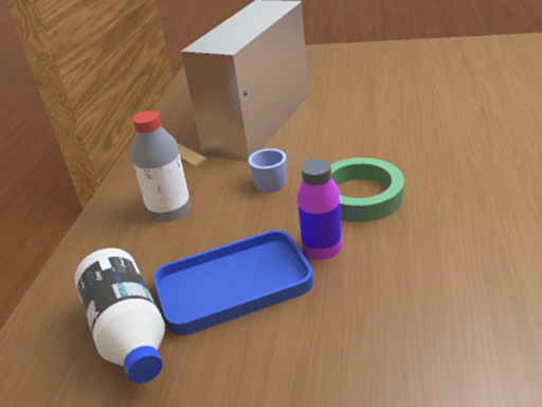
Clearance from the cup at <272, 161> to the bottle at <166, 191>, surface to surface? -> 8.2 cm
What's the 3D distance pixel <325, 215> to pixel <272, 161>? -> 18.8 cm
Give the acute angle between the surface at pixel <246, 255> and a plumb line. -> 88 degrees
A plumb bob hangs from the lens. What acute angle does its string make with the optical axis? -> 55 degrees
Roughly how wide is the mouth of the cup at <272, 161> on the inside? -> 4.0 cm
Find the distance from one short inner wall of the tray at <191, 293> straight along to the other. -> 14.7 cm
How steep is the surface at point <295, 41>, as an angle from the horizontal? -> 90 degrees
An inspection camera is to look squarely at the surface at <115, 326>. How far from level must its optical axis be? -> 52 degrees
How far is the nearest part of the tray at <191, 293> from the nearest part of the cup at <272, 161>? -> 9.6 cm
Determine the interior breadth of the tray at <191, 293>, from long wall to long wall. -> 8.7 cm
